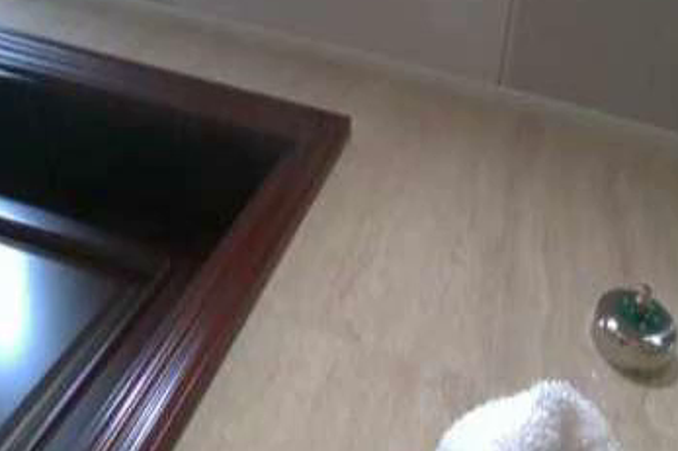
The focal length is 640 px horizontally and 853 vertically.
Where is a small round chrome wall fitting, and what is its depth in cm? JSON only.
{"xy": [635, 327], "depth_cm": 65.6}
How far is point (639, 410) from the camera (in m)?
0.604
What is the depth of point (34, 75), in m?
0.874
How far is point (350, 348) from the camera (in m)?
0.613
